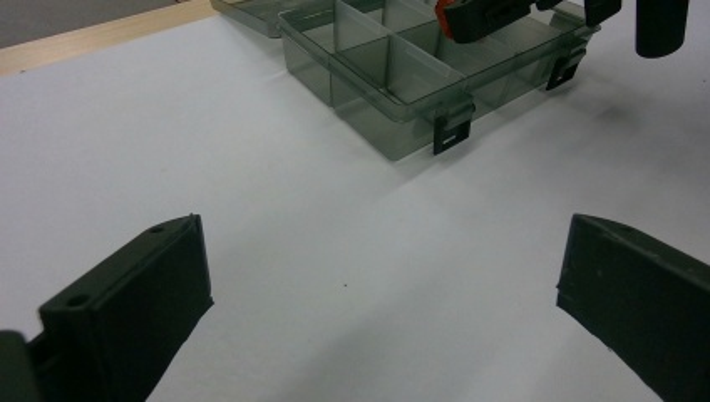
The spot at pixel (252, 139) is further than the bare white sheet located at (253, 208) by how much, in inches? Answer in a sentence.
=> Behind the bare white sheet located at (253, 208), at a greater camera distance, sits the spot at pixel (252, 139), by 1.4 inches.
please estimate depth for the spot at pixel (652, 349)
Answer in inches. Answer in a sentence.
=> The scene depth at the spot at pixel (652, 349) is 2.7 inches.
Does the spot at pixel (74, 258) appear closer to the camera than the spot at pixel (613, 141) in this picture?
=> yes
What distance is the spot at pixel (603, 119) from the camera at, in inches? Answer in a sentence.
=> The distance between the lens and the spot at pixel (603, 119) is 10.1 inches.
